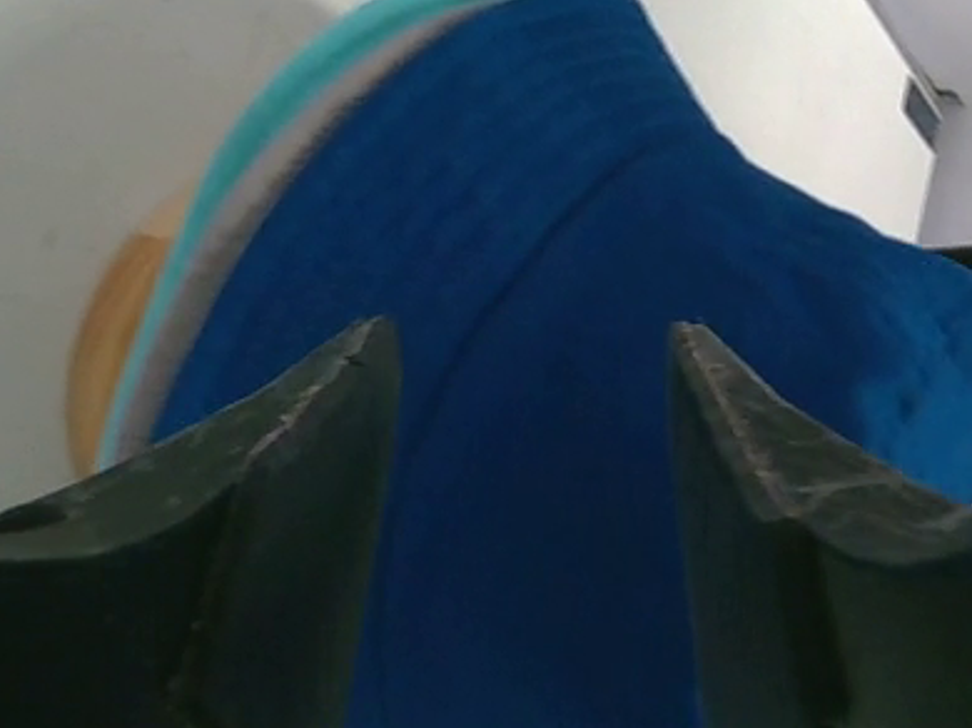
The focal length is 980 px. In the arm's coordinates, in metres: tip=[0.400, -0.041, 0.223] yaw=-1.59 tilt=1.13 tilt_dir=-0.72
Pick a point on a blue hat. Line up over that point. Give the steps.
Blue hat: at (609, 375)
Where the gripper would land: (214, 286)
Gap right in the image: about 0.045 m
Gap up in the image: about -0.017 m
Image right, in the arm's axes = (cos(yaw), sin(yaw)) = (cos(-1.59), sin(-1.59)) = (-0.019, -1.000)
Image up, in the arm's axes = (-sin(yaw), cos(yaw)) = (1.000, -0.019)
Move = gap right * image right + gap up * image up = 0.045 * (-0.019, -1.000) + (-0.017) * (1.000, -0.019) = (-0.018, -0.045) m
New position = tip + move = (0.400, -0.041) + (-0.018, -0.045) = (0.382, -0.086) m
Distance to move = sqrt((-0.018)^2 + (-0.045)^2) = 0.048 m
Lined up to begin with (within 0.02 m)? 0.048 >= 0.02, so no
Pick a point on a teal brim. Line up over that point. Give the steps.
Teal brim: at (340, 56)
Where the gripper would land: (214, 286)
Gap right in the image: about 0.031 m
Gap up in the image: about 0.048 m
Image right, in the arm's axes = (cos(yaw), sin(yaw)) = (cos(-1.59), sin(-1.59)) = (-0.019, -1.000)
Image up, in the arm's axes = (-sin(yaw), cos(yaw)) = (1.000, -0.019)
Move = gap right * image right + gap up * image up = 0.031 * (-0.019, -1.000) + 0.048 * (1.000, -0.019) = (0.047, -0.032) m
New position = tip + move = (0.400, -0.041) + (0.047, -0.032) = (0.447, -0.073) m
Distance to move = sqrt(0.047^2 + (-0.032)^2) = 0.057 m
Lined up to begin with (within 0.02 m)? 0.057 >= 0.02, so no
